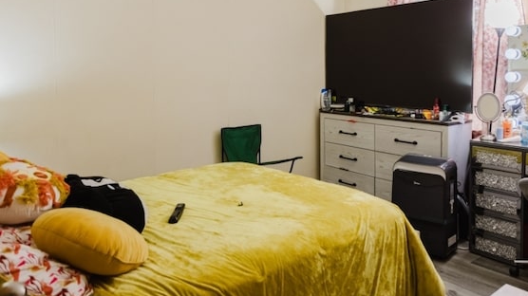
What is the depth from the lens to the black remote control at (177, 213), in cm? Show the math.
Edge pixels: (183, 203), (171, 224)
Physical size across the view ≈ 11.3 cm
Size in the image = √((183 − 171)² + (224 − 203)²) = 24 px
Focal length ≈ 430 px
Distance = focal length × physical size / size in the image = 430 × 11.3 / 24 = 202.5 cm
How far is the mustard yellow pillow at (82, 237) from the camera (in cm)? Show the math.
Edge pixels: (34, 220), (144, 261)
Physical size across the view ≈ 36.8 cm
Size in the image = √((144 − 34)² + (261 − 220)²) = 117 px
Distance = focal length × physical size / size in the image = 430 × 36.8 / 117 = 135.2 cm
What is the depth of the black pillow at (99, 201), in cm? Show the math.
Edge pixels: (65, 182), (145, 208)
Physical size across the view ≈ 33.2 cm
Size in the image = √((145 − 65)² + (208 − 182)²) = 84 px
Distance = focal length × physical size / size in the image = 430 × 33.2 / 84 = 170.0 cm
